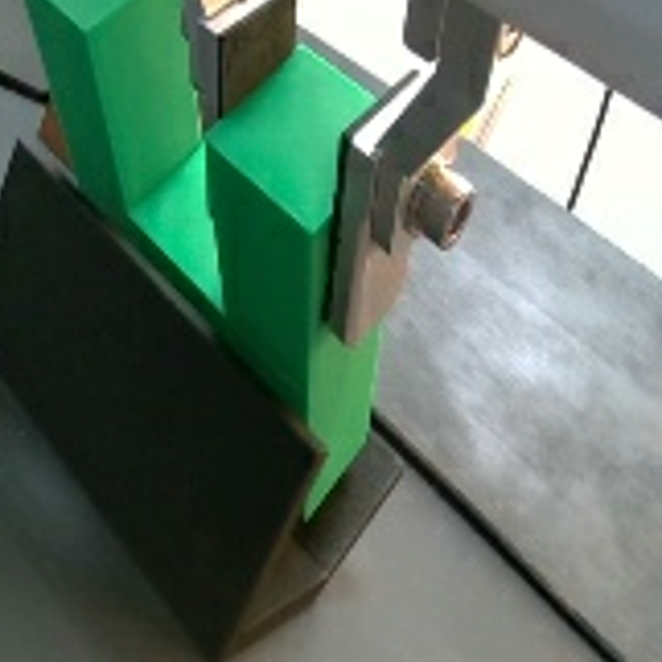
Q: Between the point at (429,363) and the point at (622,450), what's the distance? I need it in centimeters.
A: It comes to 11.2 cm.
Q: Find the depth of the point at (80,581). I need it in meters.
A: Maybe 0.142 m.
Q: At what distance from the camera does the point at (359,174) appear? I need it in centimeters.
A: Somewhere near 11.3 cm.
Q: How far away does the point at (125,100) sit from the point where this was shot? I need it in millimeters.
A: I'd say 163 mm.
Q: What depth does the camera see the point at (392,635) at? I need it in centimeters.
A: It's 21.5 cm away.
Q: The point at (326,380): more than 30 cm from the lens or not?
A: No
